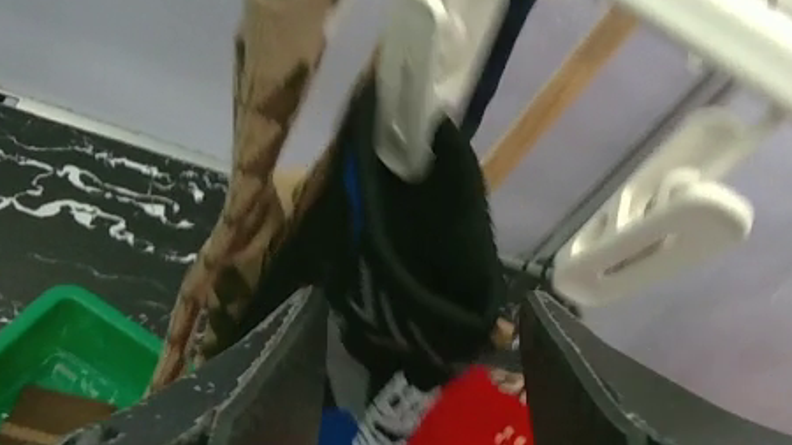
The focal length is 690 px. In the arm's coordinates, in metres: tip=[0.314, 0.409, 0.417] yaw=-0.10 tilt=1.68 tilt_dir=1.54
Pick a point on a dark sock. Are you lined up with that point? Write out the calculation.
Dark sock: pixel (410, 245)
Going straight down, the gripper lands at: (402, 325)
Error right in the picture ≈ -0.003 m
Error up in the picture ≈ 0.015 m
Picture right, in the arm's axes = (cos(yaw), sin(yaw)) = (cos(-0.10), sin(-0.10)) = (0.995, -0.100)
Picture up, in the arm's axes = (-sin(yaw), cos(yaw)) = (0.100, 0.995)
Move = error right * picture right + error up * picture up = -0.003 * (0.995, -0.100) + 0.015 * (0.100, 0.995) = (-0.001, 0.015) m
New position = tip + move = (0.314, 0.409) + (-0.001, 0.015) = (0.313, 0.424) m
Length of the move = sqrt((-0.001)^2 + 0.015^2) = 0.015 m
Lined up (within 0.02 m)? 0.015 < 0.02, so yes
